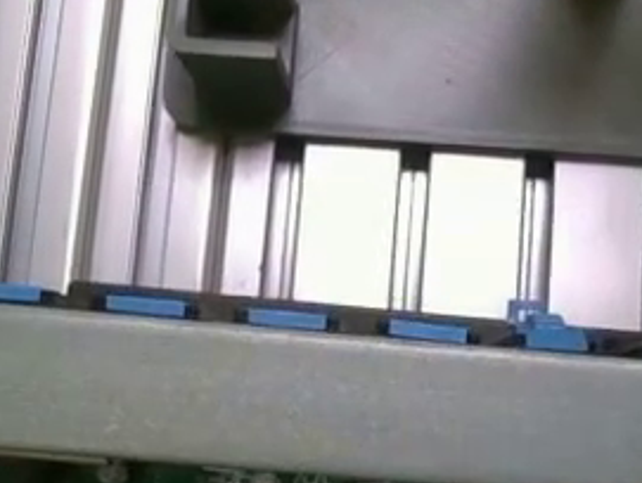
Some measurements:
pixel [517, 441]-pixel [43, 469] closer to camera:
Pixel [517, 441].
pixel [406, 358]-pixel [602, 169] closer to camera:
Pixel [406, 358].
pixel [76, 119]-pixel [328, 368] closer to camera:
Pixel [328, 368].
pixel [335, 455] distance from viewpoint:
4.3 inches.
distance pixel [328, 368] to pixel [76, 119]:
8.3 inches.
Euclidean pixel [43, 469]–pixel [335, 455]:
6.9 inches.
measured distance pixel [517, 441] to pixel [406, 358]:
0.6 inches.
